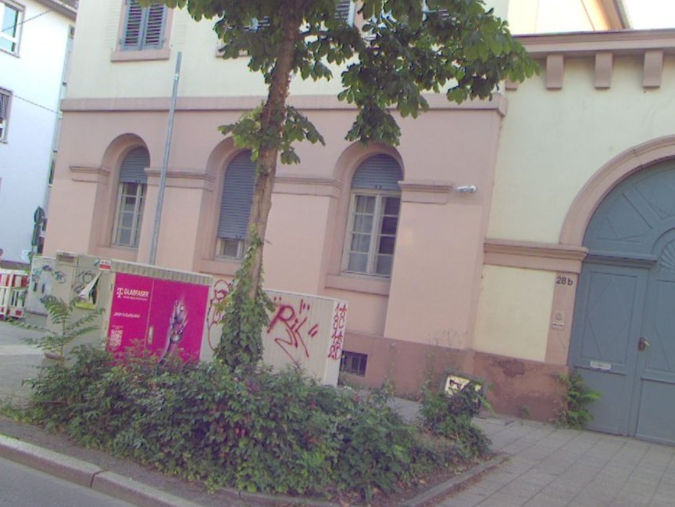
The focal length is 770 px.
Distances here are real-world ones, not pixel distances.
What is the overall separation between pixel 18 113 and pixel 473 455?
24703 millimetres

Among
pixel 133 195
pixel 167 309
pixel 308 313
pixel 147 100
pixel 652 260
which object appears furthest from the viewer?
pixel 133 195

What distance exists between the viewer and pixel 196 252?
46.3 ft

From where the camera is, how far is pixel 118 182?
15.6 m

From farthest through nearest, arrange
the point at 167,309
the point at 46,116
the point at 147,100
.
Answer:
the point at 46,116 → the point at 147,100 → the point at 167,309

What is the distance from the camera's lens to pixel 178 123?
47.8ft

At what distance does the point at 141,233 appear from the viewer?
15533mm

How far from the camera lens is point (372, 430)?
6343 millimetres

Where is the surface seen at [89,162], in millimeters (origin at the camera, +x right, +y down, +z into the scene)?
(-5061, -1777, 15604)

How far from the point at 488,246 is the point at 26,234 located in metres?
21.8

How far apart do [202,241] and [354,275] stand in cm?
309

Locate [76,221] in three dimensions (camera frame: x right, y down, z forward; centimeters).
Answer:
(-532, -61, 1556)

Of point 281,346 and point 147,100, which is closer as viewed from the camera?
point 281,346

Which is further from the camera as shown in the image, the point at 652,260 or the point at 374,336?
the point at 374,336

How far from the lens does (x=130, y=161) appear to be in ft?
51.1

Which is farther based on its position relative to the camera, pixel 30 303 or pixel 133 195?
pixel 133 195

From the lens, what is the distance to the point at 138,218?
50.9 feet

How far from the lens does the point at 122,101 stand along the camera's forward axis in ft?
50.1

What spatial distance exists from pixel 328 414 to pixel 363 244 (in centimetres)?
672

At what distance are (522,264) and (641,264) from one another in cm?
164

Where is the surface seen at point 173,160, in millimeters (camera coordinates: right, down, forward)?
(-3097, -1690, 14545)

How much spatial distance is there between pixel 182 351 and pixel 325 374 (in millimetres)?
1813

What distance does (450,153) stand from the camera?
12047 millimetres
